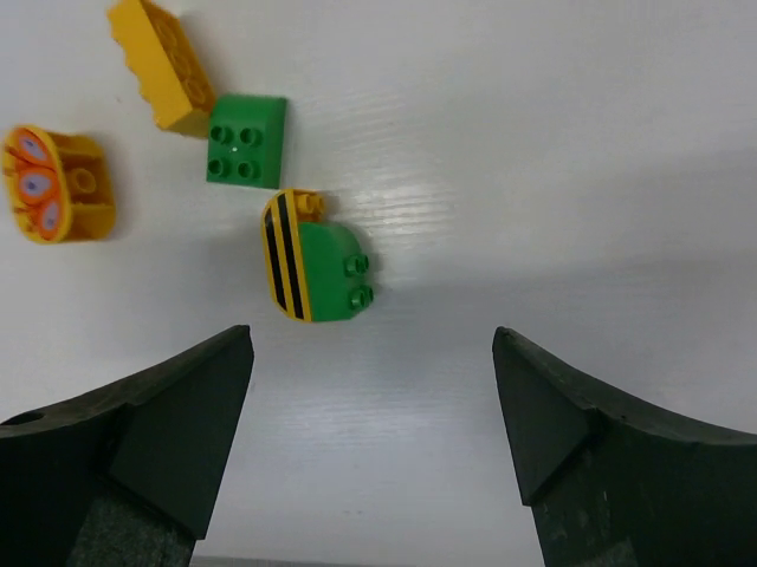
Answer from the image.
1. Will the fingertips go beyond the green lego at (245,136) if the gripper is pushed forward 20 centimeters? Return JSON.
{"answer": true}
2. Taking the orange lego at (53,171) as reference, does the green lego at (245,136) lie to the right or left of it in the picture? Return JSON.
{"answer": "right"}
